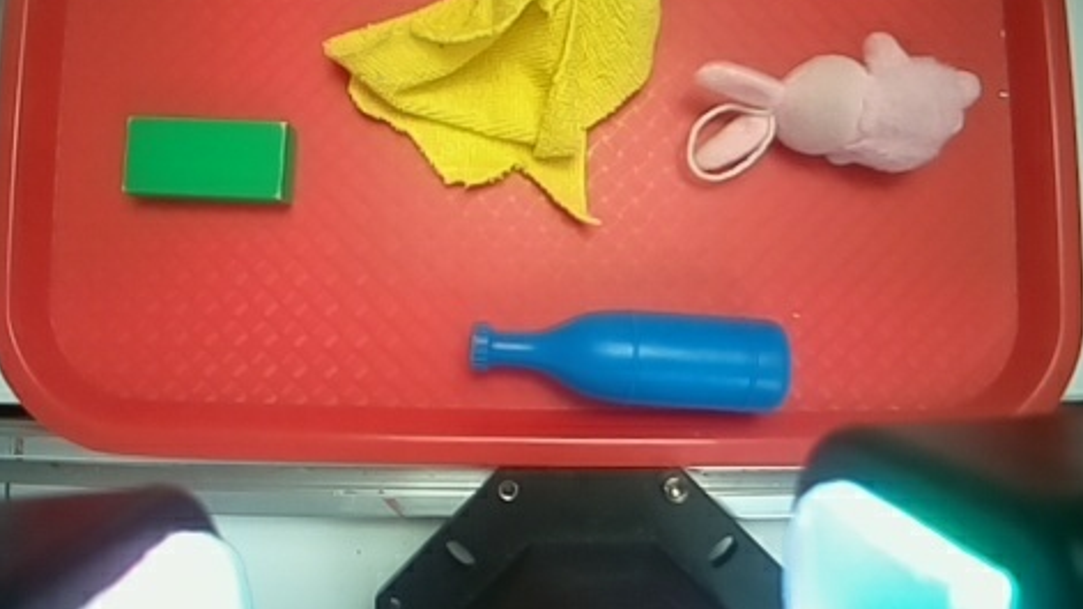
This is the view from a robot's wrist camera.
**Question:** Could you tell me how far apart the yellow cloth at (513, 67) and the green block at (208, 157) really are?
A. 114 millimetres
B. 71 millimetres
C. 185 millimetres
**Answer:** A. 114 millimetres

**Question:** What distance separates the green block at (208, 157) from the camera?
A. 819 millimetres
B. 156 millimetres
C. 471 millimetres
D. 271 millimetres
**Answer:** D. 271 millimetres

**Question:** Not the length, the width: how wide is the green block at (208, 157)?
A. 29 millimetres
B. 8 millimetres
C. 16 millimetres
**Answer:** A. 29 millimetres

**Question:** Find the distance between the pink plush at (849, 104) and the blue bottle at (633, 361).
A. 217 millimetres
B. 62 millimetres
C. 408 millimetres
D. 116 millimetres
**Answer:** D. 116 millimetres

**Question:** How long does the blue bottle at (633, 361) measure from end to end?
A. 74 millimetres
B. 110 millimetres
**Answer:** B. 110 millimetres

